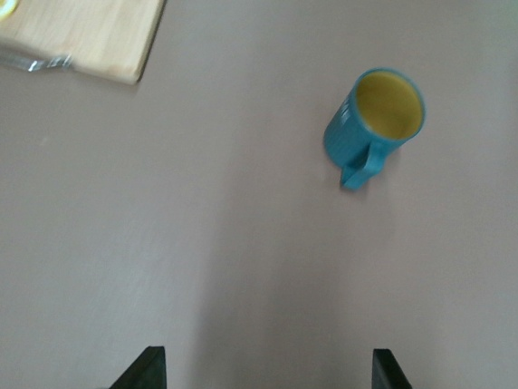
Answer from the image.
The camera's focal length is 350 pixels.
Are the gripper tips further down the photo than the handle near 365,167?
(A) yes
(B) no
A
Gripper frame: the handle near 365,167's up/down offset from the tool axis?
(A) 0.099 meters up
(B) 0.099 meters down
A
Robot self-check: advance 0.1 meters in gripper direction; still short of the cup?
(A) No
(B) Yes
B
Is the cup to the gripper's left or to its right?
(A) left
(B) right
B
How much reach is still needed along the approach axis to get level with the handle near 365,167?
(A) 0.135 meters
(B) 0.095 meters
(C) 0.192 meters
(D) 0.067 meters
C
